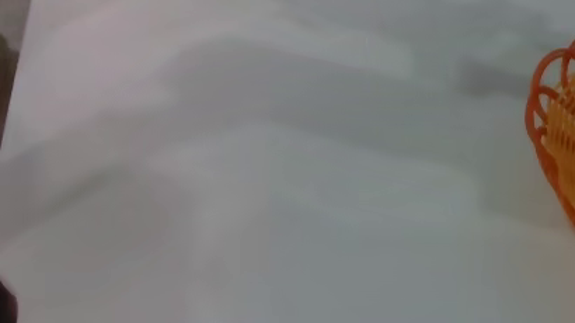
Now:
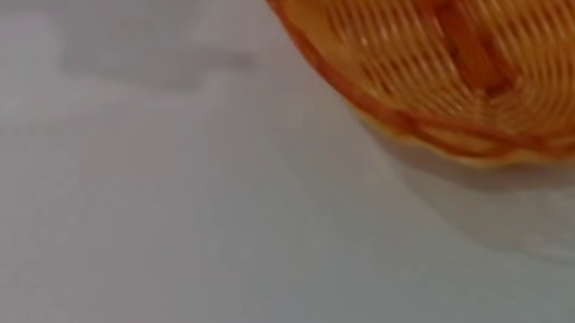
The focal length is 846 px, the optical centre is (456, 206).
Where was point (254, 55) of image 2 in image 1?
[525, 218]
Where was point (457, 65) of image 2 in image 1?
out of view
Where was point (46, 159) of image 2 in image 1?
[363, 271]
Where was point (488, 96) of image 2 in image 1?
out of view
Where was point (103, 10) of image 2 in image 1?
[420, 174]
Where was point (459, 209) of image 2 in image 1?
out of view
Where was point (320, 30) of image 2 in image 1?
out of view
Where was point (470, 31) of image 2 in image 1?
out of view
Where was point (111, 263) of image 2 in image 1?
out of view
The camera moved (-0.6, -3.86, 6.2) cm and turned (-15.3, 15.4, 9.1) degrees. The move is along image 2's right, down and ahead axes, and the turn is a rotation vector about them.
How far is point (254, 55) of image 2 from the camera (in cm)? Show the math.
Match in image 1: (525, 218)
Lens distortion: small
Without the rotation = (525, 218) rotated by (15.3, -15.4, -9.1) degrees = (276, -8)
Disparity in y = -8 - 55 = -63 px
Pixels from centre = -8 - 206 = -214 px
Depth = (focal length × move down - pixels from centre × move ahead) / disparity = (846 × (-3.86) - (-214) × 6.2) / (-63) = (-3265.56 - (-1326.8)) / (-63) = -1938.76 / (-63) = 30.8 cm
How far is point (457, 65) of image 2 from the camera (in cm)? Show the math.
Match in image 1: out of view, so can't triangulate
Depth ≈ 29.0 cm
